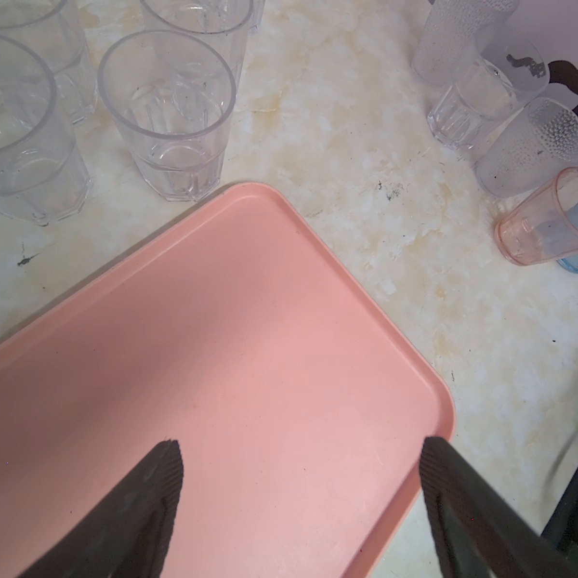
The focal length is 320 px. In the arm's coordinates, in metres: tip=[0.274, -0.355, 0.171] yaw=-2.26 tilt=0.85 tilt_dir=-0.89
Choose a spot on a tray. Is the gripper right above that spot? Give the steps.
Tray: pixel (231, 300)
Going straight down, the gripper lands at: (247, 430)
Gap right in the image ≈ -0.017 m
Gap up in the image ≈ 0.092 m
Image right, in the arm's axes = (cos(yaw), sin(yaw)) = (cos(-2.26), sin(-2.26)) = (-0.636, -0.772)
Image up, in the arm's axes = (-sin(yaw), cos(yaw)) = (0.772, -0.636)
Move = gap right × image right + gap up × image up = -0.017 × (-0.636, -0.772) + 0.092 × (0.772, -0.636) = (0.082, -0.045) m
Goal = tip + move = (0.274, -0.355) + (0.082, -0.045) = (0.356, -0.400) m
Length of the move = √(0.082² + (-0.045)²) = 0.094 m
Lined up (within 0.02 m)? 0.094 ≥ 0.02, so no
